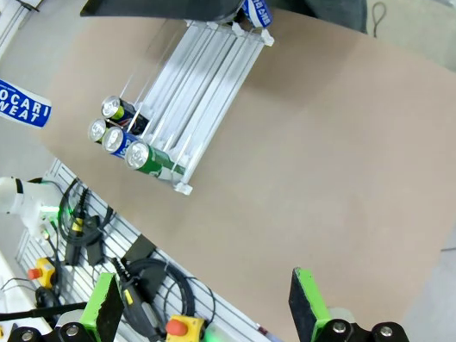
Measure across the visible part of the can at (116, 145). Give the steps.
Actual size ≈ 4.6 cm
Edges: (112, 153), (124, 131)
Size in pixels = √((124 − 112)² + (153 − 131)²) = 25 px
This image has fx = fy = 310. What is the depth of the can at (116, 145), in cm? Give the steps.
Depth = focal length × actual size ÷ size in pixels = 310 × 4.6 ÷ 25 = 57.0 cm
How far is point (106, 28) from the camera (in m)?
0.887
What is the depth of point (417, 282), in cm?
42.1
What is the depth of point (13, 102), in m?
0.380
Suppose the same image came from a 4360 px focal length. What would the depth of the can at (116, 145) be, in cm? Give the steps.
Depth = focal length × actual size ÷ size in pixels = 4360 × 4.6 ÷ 25 = 802.2 cm
